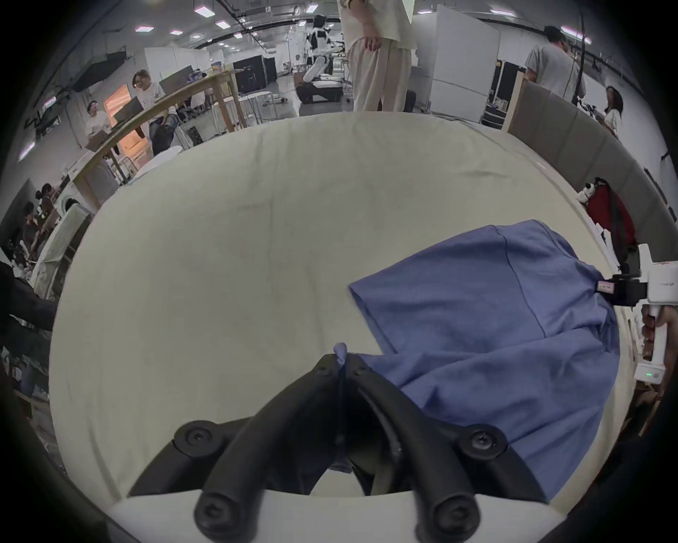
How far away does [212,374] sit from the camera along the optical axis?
149 mm

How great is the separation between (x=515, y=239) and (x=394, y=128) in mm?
430

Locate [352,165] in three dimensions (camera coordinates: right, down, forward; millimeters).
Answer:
(23, -187, 321)

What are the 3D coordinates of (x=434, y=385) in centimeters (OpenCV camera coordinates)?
(7.1, 8.5, 12.5)

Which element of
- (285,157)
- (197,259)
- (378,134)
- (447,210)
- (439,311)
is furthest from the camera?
(378,134)

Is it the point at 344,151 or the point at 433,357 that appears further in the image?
the point at 344,151

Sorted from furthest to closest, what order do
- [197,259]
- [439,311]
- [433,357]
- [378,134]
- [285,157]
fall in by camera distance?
[378,134]
[285,157]
[197,259]
[439,311]
[433,357]

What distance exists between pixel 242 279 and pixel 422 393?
7.96 inches

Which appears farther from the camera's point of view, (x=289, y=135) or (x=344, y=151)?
(x=289, y=135)

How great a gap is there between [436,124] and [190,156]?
2.617 feet

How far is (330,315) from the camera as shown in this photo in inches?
7.13

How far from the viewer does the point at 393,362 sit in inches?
5.57

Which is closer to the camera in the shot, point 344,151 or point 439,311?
point 439,311

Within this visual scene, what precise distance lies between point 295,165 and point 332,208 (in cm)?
15.1

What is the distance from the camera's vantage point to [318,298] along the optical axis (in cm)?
19.0

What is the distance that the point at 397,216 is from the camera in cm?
24.9

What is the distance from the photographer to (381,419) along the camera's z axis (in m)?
0.064

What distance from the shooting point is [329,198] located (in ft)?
0.886

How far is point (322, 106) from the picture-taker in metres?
2.271

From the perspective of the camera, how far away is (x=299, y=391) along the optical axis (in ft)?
0.247

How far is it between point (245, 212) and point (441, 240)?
269 mm

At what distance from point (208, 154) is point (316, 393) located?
62.1 cm

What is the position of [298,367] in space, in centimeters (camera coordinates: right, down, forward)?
(-3.5, 8.1, 15.6)
